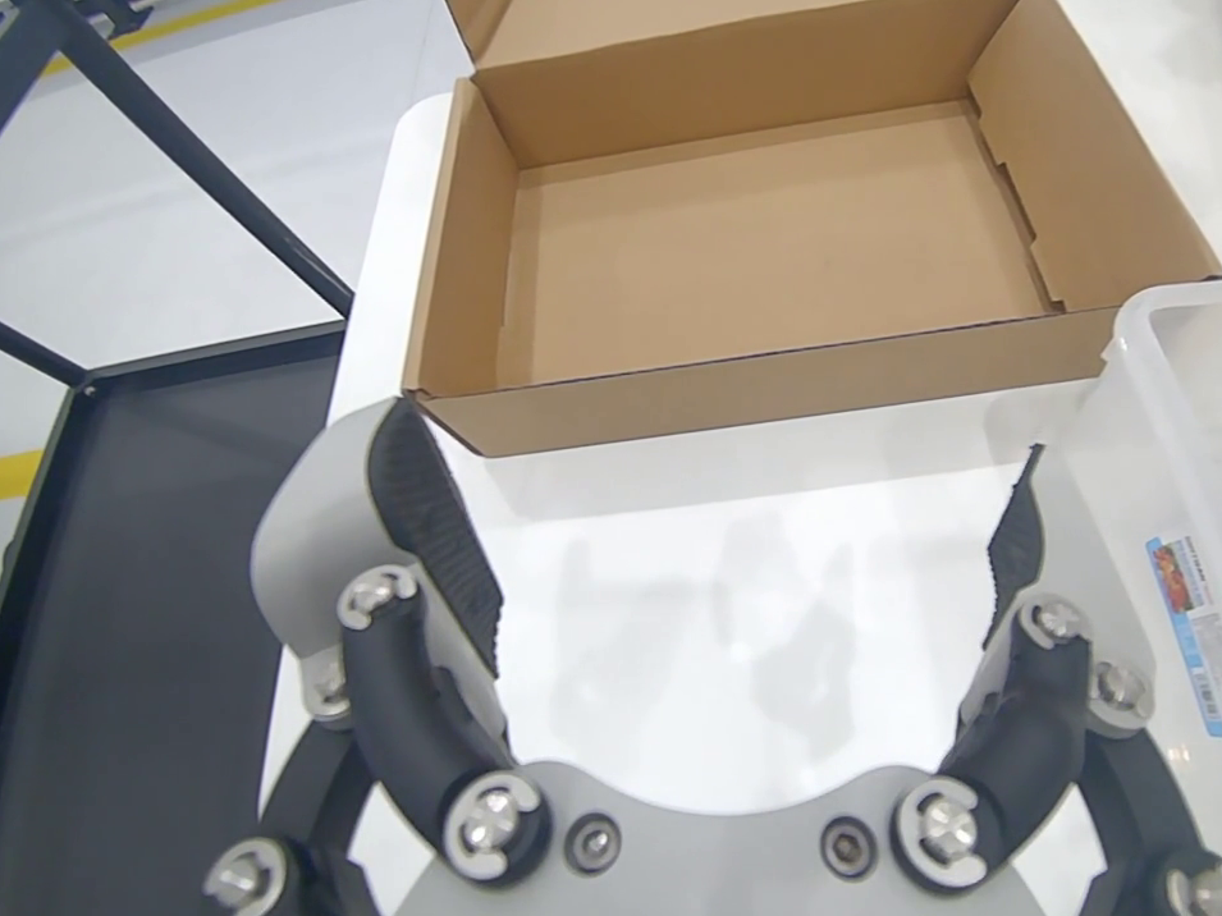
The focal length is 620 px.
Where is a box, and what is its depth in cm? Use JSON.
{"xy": [772, 147], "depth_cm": 36.9}
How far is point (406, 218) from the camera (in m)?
0.378
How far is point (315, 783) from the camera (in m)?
0.080
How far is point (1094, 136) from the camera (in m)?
0.277
